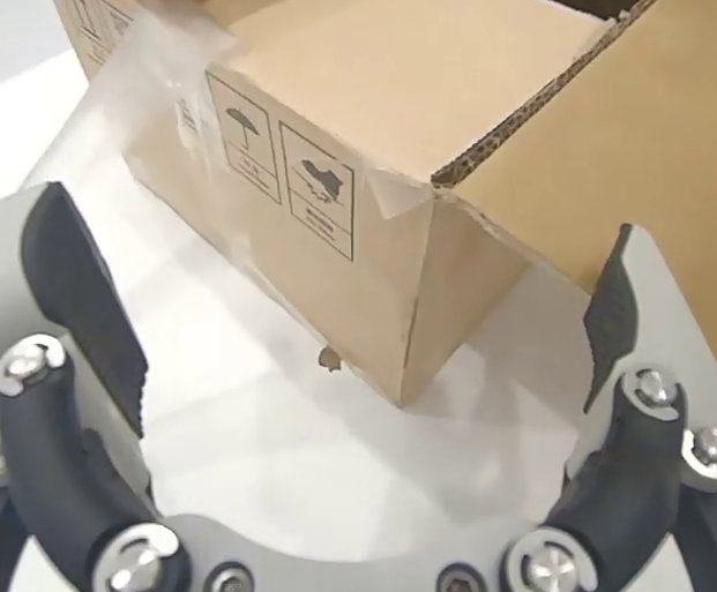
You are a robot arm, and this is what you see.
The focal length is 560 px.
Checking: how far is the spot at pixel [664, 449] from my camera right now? The depth is 8.2 cm.
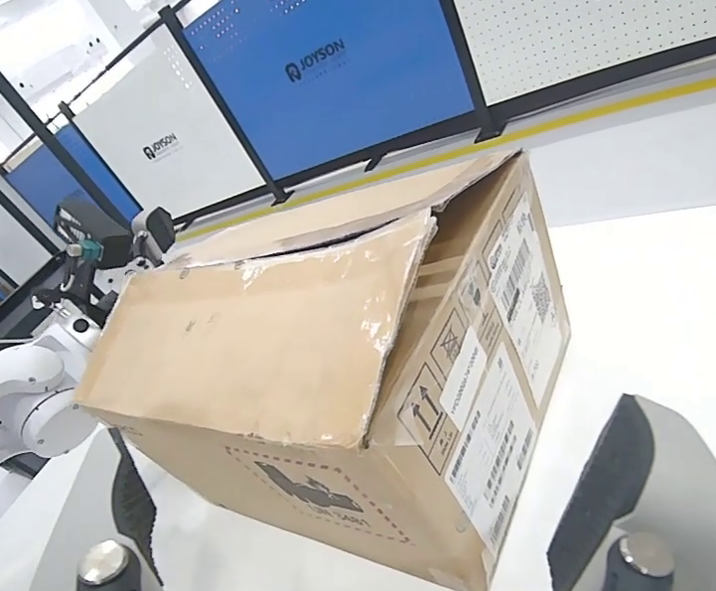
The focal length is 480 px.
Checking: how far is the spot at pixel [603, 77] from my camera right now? The depth is 218.9 cm.
